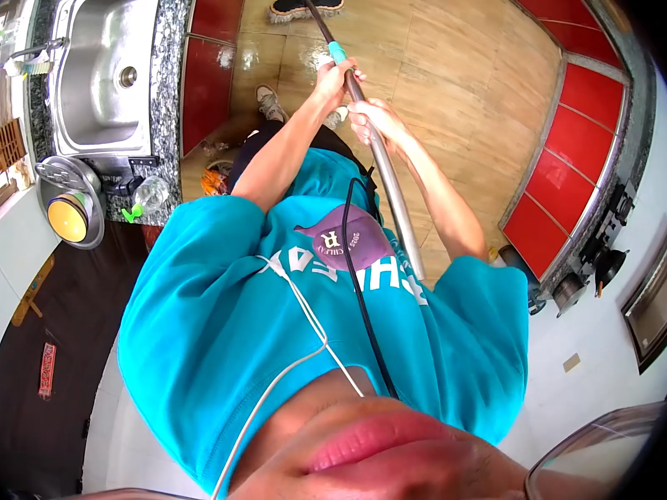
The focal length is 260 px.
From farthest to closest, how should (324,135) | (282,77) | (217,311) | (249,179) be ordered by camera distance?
(282,77) → (324,135) → (249,179) → (217,311)

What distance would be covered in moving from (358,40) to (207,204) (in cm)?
119.7

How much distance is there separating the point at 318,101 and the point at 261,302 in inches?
14.26

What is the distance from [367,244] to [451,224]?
19.3 cm

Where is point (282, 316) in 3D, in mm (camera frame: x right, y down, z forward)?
(-43, 57, 209)

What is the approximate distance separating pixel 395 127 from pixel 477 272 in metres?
0.257

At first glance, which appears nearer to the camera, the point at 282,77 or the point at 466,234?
the point at 466,234

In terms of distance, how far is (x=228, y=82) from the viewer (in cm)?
93.5

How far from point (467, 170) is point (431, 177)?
56.29 inches

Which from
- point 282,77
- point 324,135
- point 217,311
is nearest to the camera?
point 217,311

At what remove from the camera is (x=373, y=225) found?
0.314 m

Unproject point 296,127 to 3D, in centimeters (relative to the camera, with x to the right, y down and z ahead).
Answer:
(-5.7, -20.4, 38.8)

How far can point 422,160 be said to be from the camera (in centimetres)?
38.6

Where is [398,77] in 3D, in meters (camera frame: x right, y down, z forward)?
(0.355, -0.874, 1.060)

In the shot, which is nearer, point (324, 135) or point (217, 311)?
point (217, 311)

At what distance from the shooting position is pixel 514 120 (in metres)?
1.173

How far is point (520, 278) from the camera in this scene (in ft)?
1.024

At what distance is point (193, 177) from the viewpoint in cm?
135.5

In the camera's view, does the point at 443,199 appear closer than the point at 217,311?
No

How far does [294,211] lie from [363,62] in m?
1.118

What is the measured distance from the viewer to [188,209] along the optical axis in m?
0.308

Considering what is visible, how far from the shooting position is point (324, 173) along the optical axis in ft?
1.546

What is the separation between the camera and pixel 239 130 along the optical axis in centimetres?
111.4
